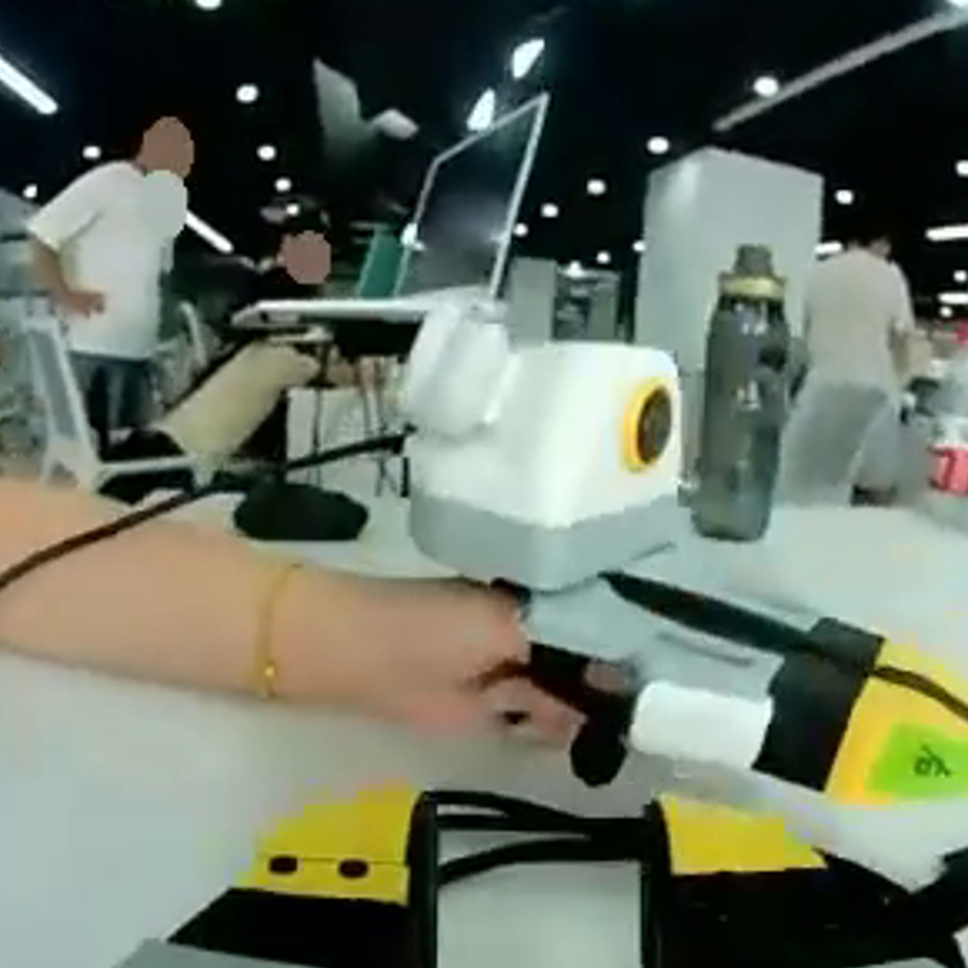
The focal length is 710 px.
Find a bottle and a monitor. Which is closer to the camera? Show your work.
Bottle: at (752, 338), depth ≈ 56.1 cm
Monitor: at (475, 181), depth ≈ 83.5 cm
Compare the depths: 56.1 < 83.5
Closer to the camera: bottle
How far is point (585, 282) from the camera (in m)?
5.59
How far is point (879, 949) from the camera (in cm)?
6.0
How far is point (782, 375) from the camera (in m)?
0.57
